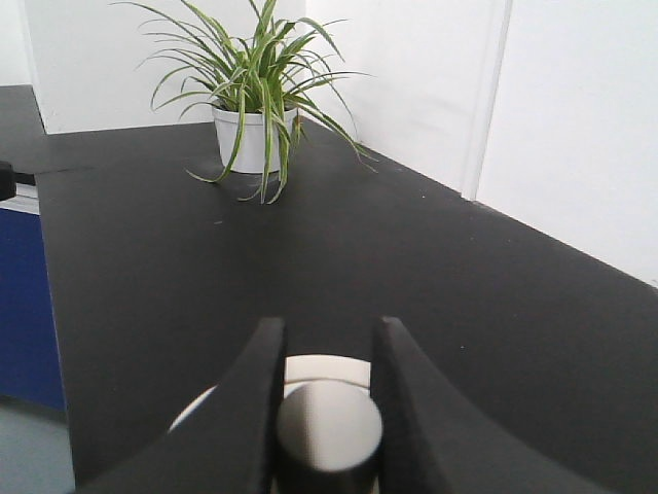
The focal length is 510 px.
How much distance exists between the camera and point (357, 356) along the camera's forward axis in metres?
0.573

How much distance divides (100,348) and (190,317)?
10.4 cm

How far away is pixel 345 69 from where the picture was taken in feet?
4.235

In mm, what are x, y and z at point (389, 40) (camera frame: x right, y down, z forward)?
(137, -417, 1129)

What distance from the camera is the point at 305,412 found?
0.351ft

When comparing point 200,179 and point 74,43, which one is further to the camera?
point 74,43

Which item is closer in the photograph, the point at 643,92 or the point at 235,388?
the point at 235,388

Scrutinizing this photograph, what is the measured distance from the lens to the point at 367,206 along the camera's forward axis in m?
0.948

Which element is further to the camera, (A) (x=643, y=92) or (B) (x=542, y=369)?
(A) (x=643, y=92)

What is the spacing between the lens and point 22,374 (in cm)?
128.6

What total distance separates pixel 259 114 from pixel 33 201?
1.608ft

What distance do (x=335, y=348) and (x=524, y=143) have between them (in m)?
0.514

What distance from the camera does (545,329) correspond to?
0.652m

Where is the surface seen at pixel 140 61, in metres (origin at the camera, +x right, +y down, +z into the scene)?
(-0.459, -0.413, 1.258)

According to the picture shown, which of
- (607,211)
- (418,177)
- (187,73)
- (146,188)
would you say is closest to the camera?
(607,211)

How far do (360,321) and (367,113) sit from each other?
0.734m

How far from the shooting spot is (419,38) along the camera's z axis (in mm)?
1045

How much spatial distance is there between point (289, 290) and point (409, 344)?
59.5 centimetres

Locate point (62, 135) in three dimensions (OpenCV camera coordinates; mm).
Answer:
(-636, -225, 1230)

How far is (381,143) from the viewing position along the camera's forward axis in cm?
122.2

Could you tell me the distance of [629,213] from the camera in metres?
0.731

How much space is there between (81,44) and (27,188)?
15.15 inches

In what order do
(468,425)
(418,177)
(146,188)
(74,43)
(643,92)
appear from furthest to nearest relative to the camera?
(74,43) > (418,177) > (146,188) > (643,92) > (468,425)
